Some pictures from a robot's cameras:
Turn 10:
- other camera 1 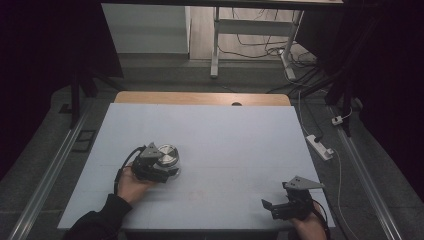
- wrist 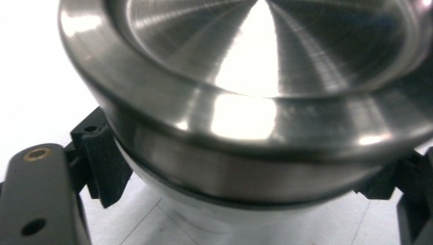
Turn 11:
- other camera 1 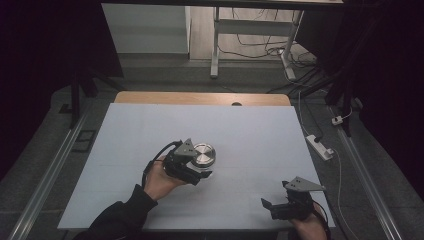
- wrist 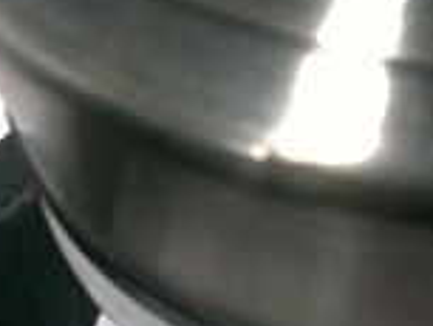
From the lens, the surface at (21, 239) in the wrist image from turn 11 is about 8.1 centimetres away.
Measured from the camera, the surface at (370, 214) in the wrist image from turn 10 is 12.1 centimetres away.
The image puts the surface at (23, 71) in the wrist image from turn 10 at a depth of 16.1 centimetres.
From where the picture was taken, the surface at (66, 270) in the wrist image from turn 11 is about 8.9 centimetres away.
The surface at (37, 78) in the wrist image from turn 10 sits 15.9 centimetres from the camera.
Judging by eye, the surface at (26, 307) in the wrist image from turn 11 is 8.3 centimetres from the camera.
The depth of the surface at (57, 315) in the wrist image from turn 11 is 8.7 centimetres.
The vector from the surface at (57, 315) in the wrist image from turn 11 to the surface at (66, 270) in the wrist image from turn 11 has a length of 0.6 centimetres.
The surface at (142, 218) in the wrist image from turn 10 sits 11.7 centimetres from the camera.
